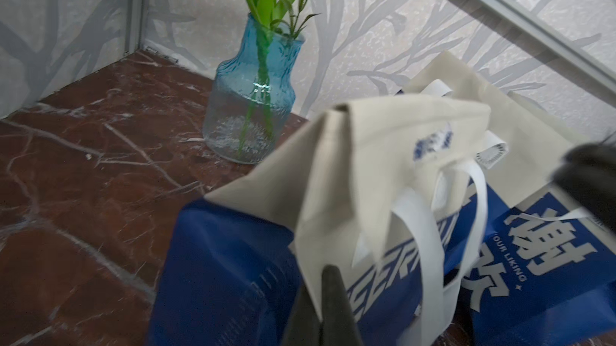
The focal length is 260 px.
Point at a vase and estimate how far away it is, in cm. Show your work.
Position in the image: (252, 97)
Edges: (223, 157), (278, 34)
Apparent size = √((278 - 223)² + (157 - 34)²) = 135 px
Real size ≈ 19.1 cm
Depth = focal length · real size / apparent size = 260 · 19.1 / 135 = 36.8 cm
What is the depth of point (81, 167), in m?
0.29
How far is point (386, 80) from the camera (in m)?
0.62
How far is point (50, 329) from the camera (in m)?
0.19
